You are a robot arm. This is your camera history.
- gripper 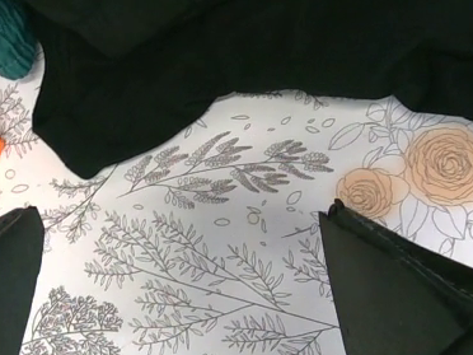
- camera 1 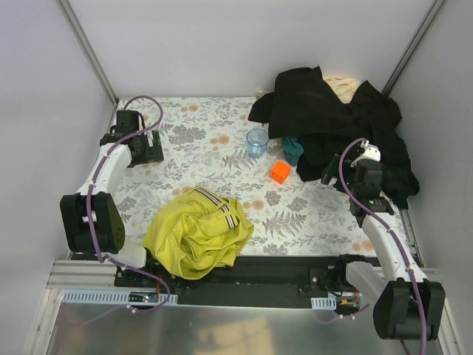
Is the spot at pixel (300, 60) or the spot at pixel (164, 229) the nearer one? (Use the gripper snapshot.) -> the spot at pixel (300, 60)
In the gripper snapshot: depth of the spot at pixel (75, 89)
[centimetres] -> 26.1 cm
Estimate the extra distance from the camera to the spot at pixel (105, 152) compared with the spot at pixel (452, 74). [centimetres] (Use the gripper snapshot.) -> 4.8 cm
